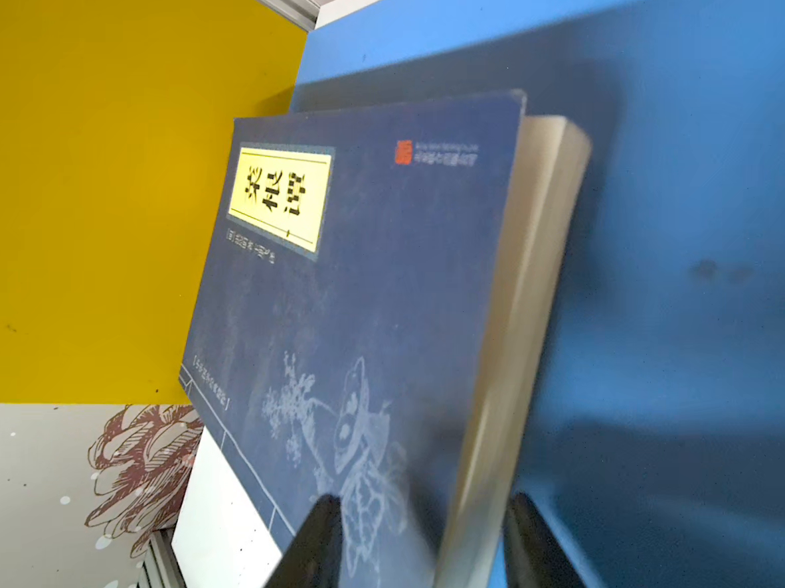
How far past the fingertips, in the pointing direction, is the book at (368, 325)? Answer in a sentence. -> In the pointing direction, the distance still to close between the jaws and the book at (368, 325) is 3.4 centimetres.
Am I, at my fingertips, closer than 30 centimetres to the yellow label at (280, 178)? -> Yes
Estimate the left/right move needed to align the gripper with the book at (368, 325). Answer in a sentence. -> The left/right displacement of the book at (368, 325) relative to the tool tip is 1.2 centimetres to the left.
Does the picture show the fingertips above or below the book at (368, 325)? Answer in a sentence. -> The fingertips appear below the book at (368, 325) in the picture.
